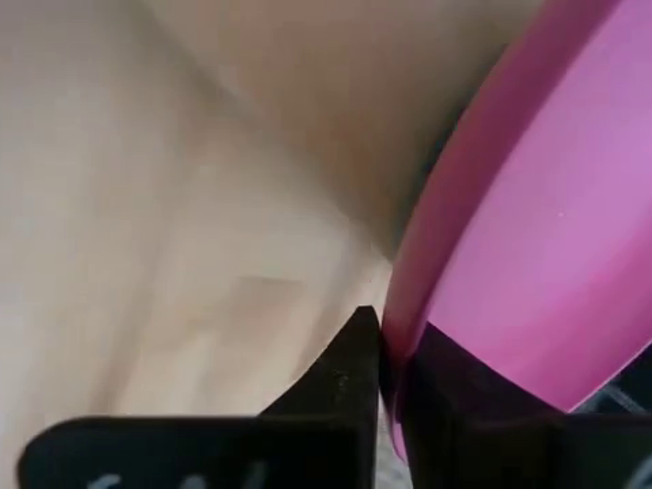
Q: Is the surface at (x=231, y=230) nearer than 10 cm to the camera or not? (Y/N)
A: N
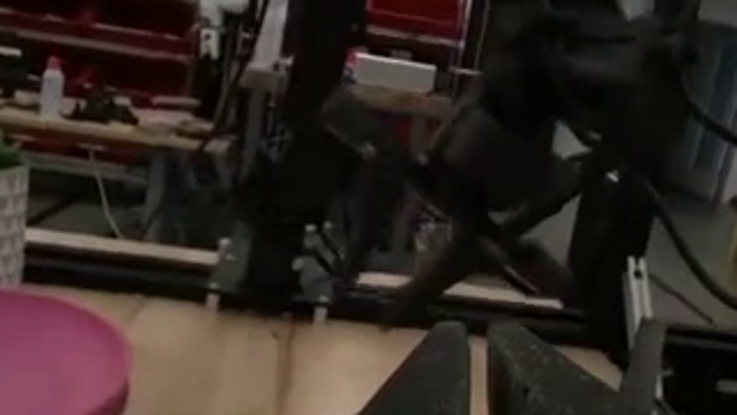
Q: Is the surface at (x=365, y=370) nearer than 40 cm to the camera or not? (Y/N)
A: N
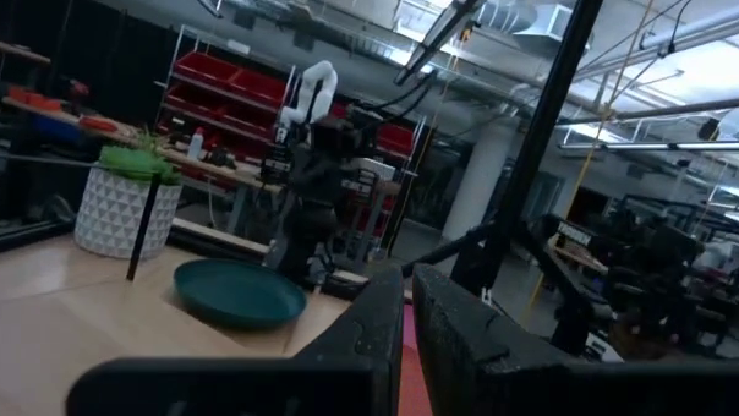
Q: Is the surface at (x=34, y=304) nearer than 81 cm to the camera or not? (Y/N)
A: Y
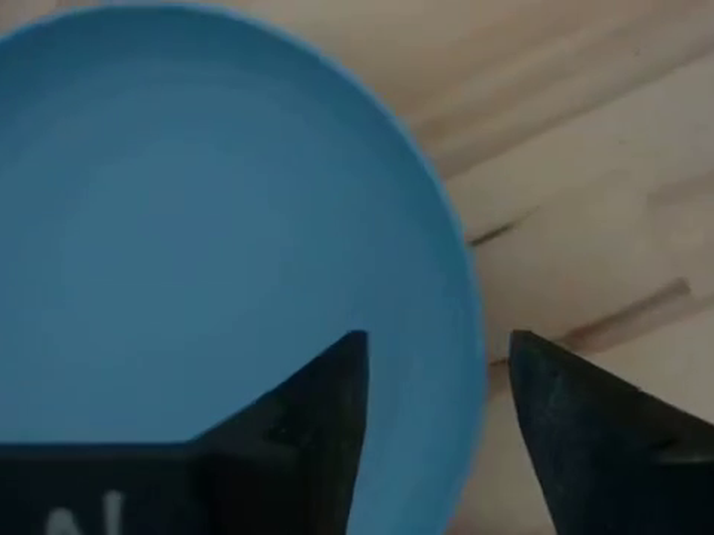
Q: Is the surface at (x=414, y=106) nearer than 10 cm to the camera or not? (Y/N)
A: N
